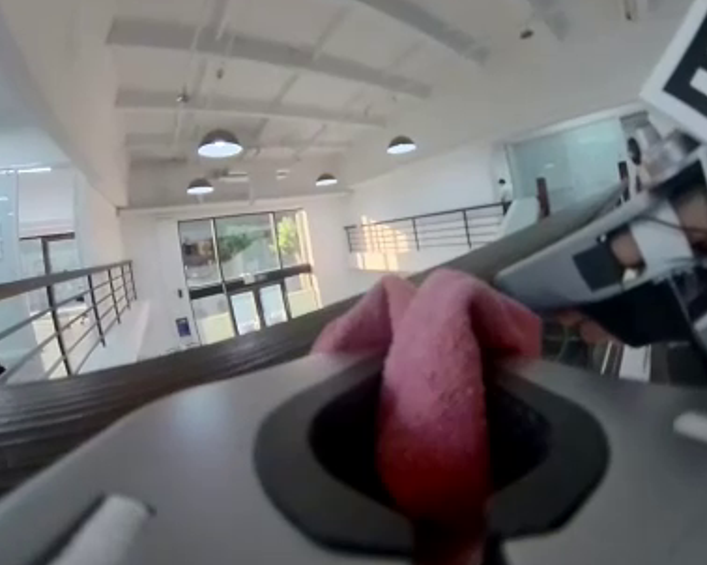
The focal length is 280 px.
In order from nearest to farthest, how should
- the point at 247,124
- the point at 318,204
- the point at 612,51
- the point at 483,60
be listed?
the point at 612,51, the point at 483,60, the point at 247,124, the point at 318,204

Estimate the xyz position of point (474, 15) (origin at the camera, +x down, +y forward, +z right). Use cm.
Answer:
(-369.7, 253.1, 157.1)

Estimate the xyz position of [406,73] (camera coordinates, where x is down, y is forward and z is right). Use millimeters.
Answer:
(-3839, 4200, 865)

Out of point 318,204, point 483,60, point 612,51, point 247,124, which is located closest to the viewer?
point 612,51

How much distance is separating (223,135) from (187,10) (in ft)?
5.224

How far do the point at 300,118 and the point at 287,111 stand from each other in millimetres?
323

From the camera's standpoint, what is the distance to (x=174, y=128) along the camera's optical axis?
184.92 inches

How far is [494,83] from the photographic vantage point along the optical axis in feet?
12.428

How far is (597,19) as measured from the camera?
6.731 feet

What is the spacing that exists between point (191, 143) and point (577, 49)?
25.445 ft

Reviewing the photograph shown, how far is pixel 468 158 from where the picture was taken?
192.61 inches

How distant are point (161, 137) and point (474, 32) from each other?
636.1 cm

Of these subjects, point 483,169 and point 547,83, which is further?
point 483,169

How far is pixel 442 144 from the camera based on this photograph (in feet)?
16.403

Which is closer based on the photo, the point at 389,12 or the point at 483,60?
the point at 389,12

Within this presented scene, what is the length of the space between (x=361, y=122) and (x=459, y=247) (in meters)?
3.554

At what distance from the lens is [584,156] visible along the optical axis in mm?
3910

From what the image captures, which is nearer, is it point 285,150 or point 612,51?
point 612,51

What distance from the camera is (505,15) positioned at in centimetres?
244.4

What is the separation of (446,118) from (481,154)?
1.059m

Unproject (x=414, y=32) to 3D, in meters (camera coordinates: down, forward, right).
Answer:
(-3.366, 2.783, 0.696)

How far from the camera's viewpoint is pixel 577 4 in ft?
6.189

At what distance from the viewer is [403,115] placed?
539.9cm
